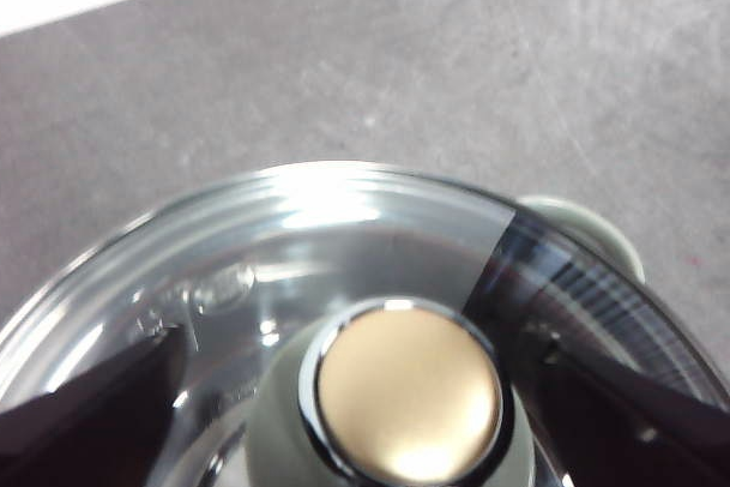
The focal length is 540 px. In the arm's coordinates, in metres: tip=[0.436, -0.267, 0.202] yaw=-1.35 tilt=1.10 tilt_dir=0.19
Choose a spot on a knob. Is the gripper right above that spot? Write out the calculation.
Knob: at (400, 400)
Spot straight below the gripper: (355, 337)
Offset right in the picture ≈ 0.009 m
Offset up in the picture ≈ -0.019 m
Picture right, in the arm's axes = (cos(yaw), sin(yaw)) = (cos(-1.35), sin(-1.35)) = (0.219, -0.976)
Picture up, in the arm's axes = (-sin(yaw), cos(yaw)) = (0.976, 0.219)
Move = offset right × picture right + offset up × picture up = 0.009 × (0.219, -0.976) + (-0.019) × (0.976, 0.219) = (-0.017, -0.013) m
Target = tip + move = (0.436, -0.267) + (-0.017, -0.013) = (0.419, -0.280) m
Distance to move = √((-0.017)² + (-0.013)²) = 0.021 m
Lined up (within 0.02 m)? 0.021 ≥ 0.02, so no
